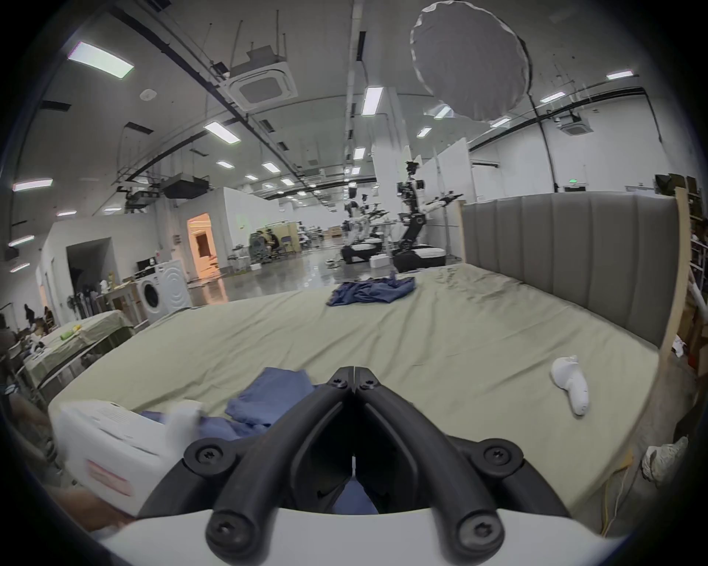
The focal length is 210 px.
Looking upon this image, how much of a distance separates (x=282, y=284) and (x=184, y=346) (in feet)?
10.483

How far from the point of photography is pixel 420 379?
35.0cm

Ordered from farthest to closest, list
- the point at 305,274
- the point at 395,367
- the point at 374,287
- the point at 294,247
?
the point at 294,247 > the point at 305,274 > the point at 374,287 > the point at 395,367

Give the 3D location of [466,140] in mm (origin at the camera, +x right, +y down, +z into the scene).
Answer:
(1444, -1833, 2035)

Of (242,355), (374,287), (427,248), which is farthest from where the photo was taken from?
(427,248)

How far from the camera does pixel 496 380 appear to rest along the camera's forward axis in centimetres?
29.1

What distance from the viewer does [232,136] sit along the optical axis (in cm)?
348.7

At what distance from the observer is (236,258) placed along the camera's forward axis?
6116 mm

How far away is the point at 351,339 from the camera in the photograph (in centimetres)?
53.1

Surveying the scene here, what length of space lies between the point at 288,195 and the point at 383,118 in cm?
429.4

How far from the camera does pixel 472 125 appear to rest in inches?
222.40

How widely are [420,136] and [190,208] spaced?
29.038 feet

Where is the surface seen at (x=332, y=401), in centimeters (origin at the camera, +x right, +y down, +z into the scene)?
(-0.9, 5.0, 8.0)

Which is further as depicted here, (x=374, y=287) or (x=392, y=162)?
(x=392, y=162)

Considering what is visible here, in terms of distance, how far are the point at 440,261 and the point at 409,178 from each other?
1.178 metres

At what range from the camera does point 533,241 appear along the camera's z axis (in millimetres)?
587

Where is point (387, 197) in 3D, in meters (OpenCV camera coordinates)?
(0.999, -2.588, 5.933)

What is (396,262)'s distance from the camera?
104.26 inches

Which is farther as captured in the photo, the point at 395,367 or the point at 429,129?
the point at 429,129

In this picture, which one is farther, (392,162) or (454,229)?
(392,162)

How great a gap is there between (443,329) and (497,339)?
5.68 inches

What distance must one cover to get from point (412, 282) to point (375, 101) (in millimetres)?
4687

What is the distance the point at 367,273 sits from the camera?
3.338 meters
